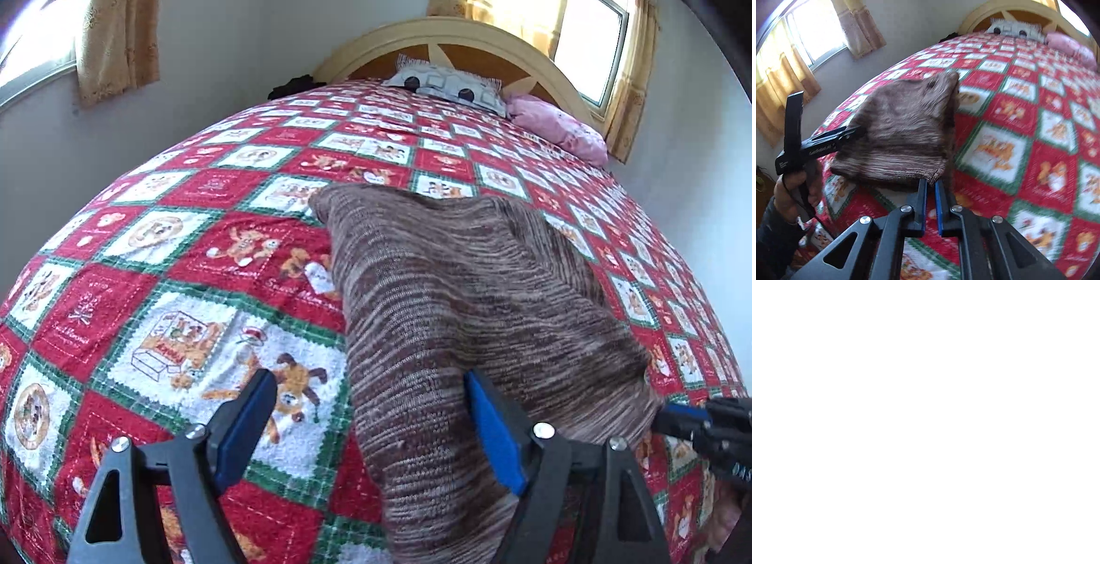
* **closer one (the point at [982, 97], the garment located at [907, 129]):** the garment located at [907, 129]
* **measured distance the garment located at [907, 129] to the point at [914, 245]:** 14.3 centimeters
* **shallower of the point at [845, 222] and the point at [914, 245]:** the point at [914, 245]
* **measured depth of the point at [847, 66]:** 92.5 centimeters
* **real distance the point at [923, 252] to the point at [845, 222]:** 12.8 centimeters
